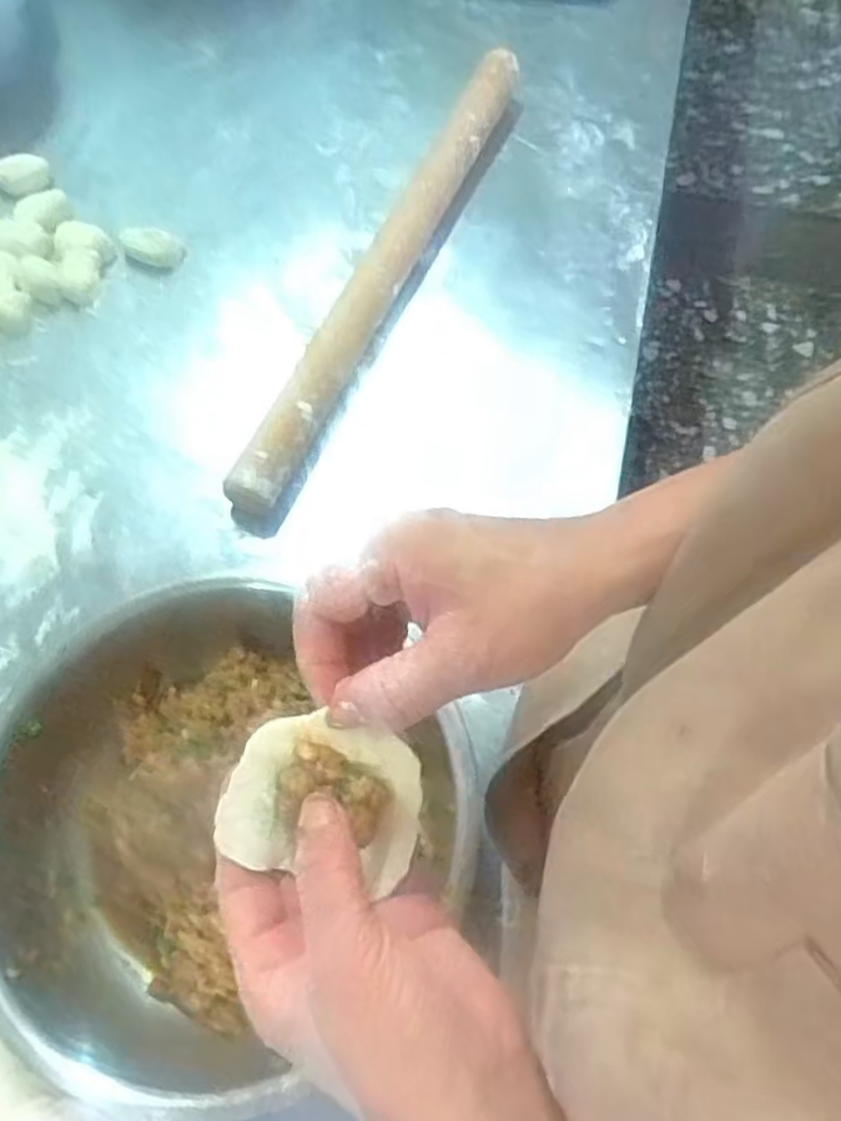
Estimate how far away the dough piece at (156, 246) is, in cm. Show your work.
Edges: (118, 239), (185, 257)
Actual size ≈ 5.9 cm
Size in pixels = √((185 − 118)² + (257 − 239)²) = 69 px
Focal length ≈ 810 px
Distance = focal length × actual size / size in pixels = 810 × 5.9 / 69 = 69.3 cm
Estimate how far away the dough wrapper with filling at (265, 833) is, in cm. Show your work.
Edges: (227, 777), (420, 824)
Actual size ≈ 7.2 cm
Size in pixels = √((420 − 227)² + (824 − 777)²) = 199 px
Distance = focal length × actual size / size in pixels = 810 × 7.2 / 199 = 29.3 cm
